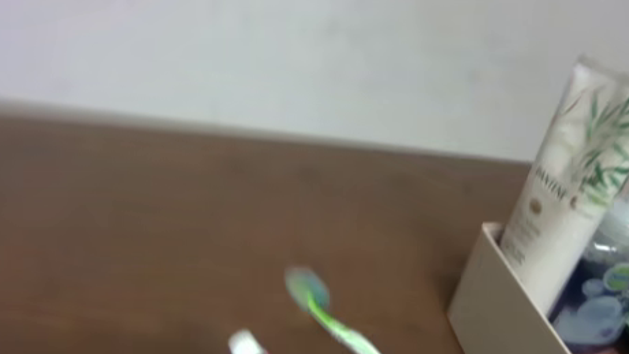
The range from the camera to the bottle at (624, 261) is 0.30 m.
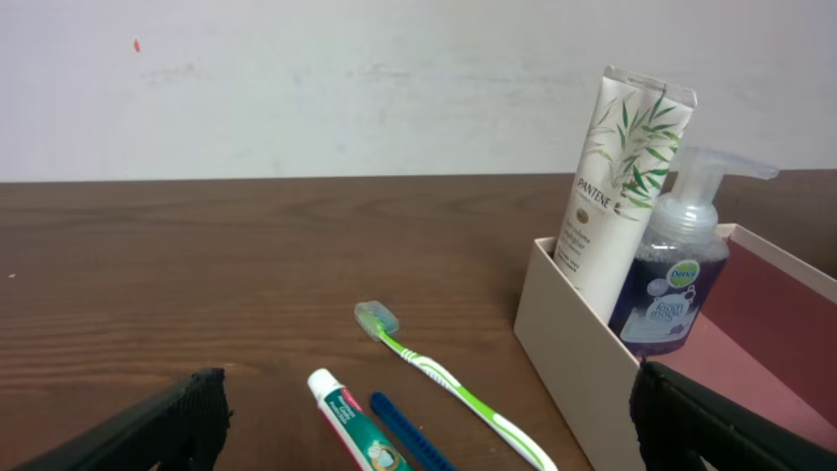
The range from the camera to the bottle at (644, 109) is 0.23 m.
